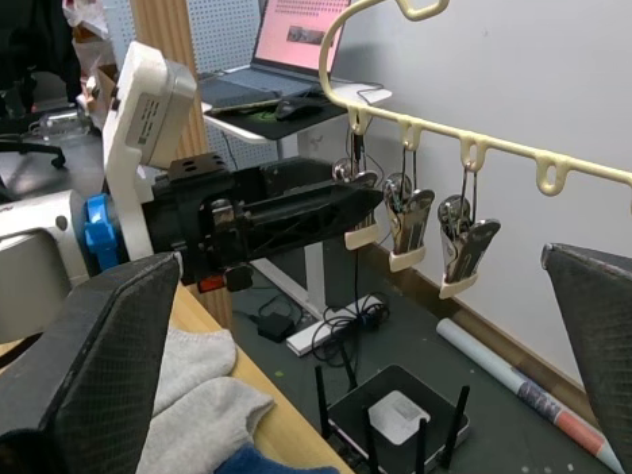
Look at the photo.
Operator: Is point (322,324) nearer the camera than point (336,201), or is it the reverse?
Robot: point (336,201)
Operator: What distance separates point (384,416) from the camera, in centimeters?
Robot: 114.3
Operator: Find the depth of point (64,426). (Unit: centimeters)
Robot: 6.1
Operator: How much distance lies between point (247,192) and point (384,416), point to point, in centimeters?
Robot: 99.9
